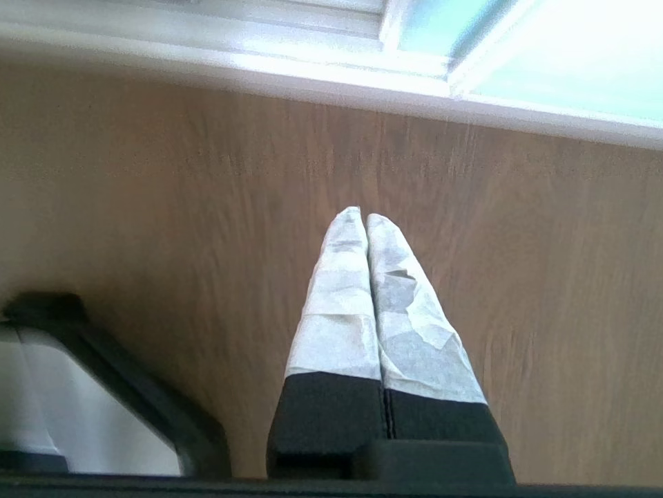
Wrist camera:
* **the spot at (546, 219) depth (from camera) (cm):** 66.4
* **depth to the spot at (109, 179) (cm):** 62.3
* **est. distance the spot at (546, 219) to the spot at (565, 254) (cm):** 6.1
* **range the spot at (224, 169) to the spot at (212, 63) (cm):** 14.0
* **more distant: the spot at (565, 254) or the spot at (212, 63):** spot at (565, 254)
